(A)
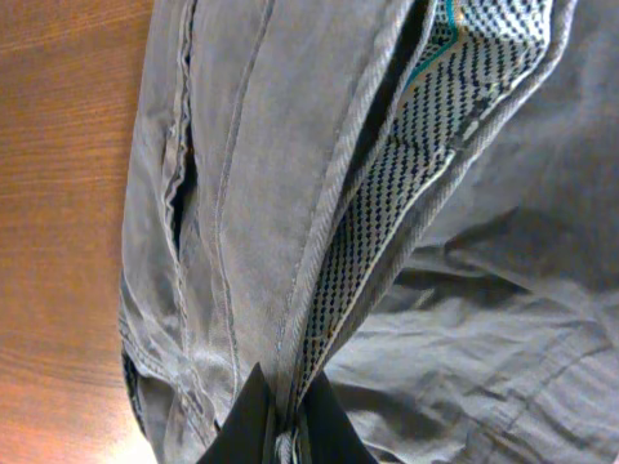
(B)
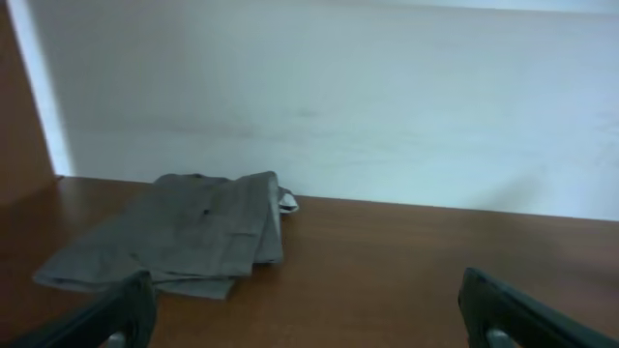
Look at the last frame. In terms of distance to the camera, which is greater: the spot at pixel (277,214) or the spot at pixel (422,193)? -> the spot at pixel (422,193)
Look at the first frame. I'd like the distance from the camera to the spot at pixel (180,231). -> 252 mm
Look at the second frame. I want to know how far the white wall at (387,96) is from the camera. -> 565 mm
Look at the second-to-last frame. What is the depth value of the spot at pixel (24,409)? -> 386 mm
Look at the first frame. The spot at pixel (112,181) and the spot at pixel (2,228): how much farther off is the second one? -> 50 mm
